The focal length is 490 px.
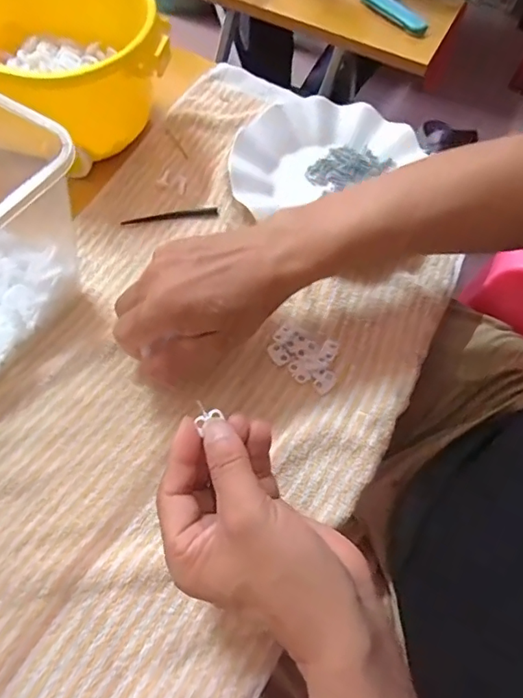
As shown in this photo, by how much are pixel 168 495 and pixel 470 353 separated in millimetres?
319

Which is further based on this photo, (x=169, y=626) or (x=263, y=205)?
(x=263, y=205)

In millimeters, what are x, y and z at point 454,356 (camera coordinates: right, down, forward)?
(175, 7, 464)

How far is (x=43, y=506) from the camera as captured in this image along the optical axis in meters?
0.319

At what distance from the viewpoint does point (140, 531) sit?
315 mm

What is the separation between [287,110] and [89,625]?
0.464 metres

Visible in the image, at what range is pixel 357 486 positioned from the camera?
344mm

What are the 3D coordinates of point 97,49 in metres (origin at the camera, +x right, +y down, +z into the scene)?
(-0.162, -0.296, 0.479)

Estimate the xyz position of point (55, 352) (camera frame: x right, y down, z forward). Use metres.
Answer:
(-0.157, 0.003, 0.368)

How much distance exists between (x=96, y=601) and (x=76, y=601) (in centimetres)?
1.2

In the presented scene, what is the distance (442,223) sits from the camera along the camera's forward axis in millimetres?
364

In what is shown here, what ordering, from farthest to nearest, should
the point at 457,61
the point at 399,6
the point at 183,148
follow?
the point at 457,61, the point at 399,6, the point at 183,148

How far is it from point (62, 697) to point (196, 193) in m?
0.389

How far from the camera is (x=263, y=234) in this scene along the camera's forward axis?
0.330 metres

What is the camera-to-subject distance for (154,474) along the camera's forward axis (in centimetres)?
33.7

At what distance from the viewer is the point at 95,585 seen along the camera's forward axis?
29.8cm

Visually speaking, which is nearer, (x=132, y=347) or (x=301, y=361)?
(x=132, y=347)

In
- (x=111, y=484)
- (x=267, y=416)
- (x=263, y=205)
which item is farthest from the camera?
(x=263, y=205)

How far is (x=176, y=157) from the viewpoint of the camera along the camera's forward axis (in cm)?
47.2

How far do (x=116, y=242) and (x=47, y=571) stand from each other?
0.261 metres

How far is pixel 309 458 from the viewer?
1.148ft

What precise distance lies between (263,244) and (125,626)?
0.250 metres

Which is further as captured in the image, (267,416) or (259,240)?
(267,416)
